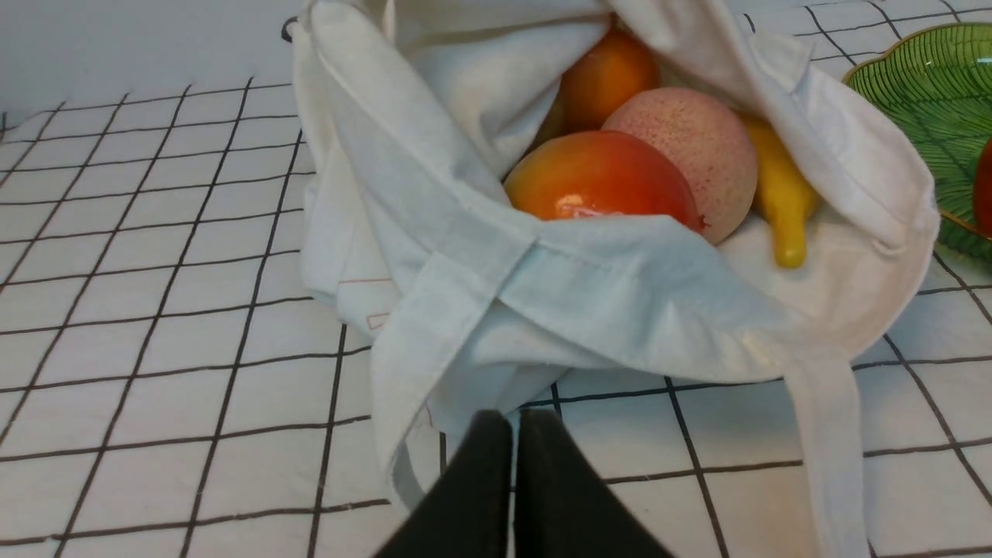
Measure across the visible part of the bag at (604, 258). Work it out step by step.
Actual span: about 21.7 cm
Edge pixels: (306, 223), (912, 295)
Span in the image = sqrt((912 - 306)^2 + (295 - 223)^2) = 610 px
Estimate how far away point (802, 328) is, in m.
0.250
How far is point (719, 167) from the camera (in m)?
0.271
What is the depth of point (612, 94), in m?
0.301
